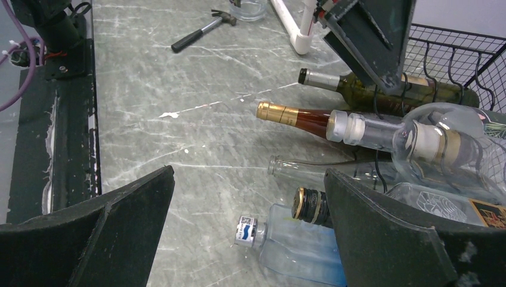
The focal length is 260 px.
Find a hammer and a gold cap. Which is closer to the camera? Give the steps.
Hammer: pixel (224, 17), depth ≈ 60.5 cm
Gold cap: pixel (280, 113), depth ≈ 39.9 cm
Comparison: 39.9 < 60.5
Closer: gold cap
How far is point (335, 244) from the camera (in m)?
0.28
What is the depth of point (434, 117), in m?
0.26
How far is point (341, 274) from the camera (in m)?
0.28
